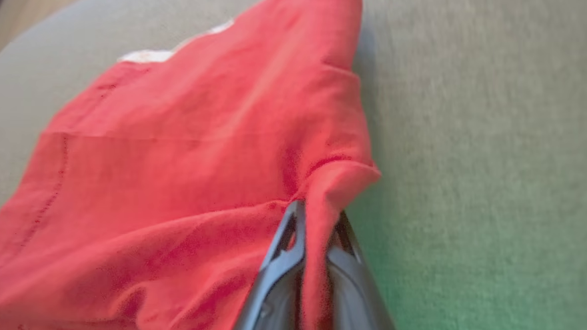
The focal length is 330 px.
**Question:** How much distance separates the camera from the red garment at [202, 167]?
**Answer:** Approximately 11 cm.

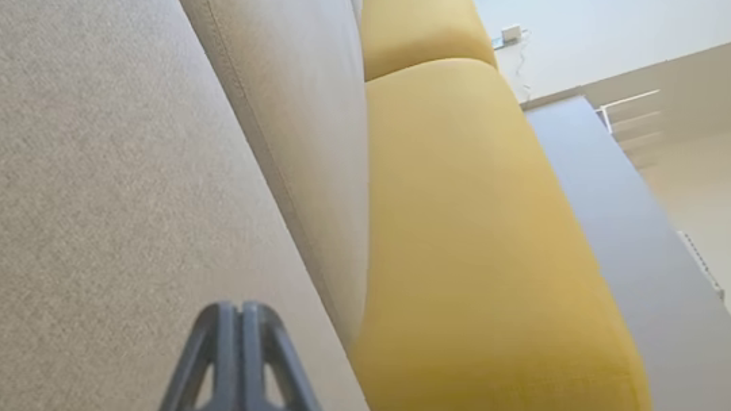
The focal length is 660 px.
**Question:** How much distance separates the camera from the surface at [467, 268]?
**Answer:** Approximately 106 cm.

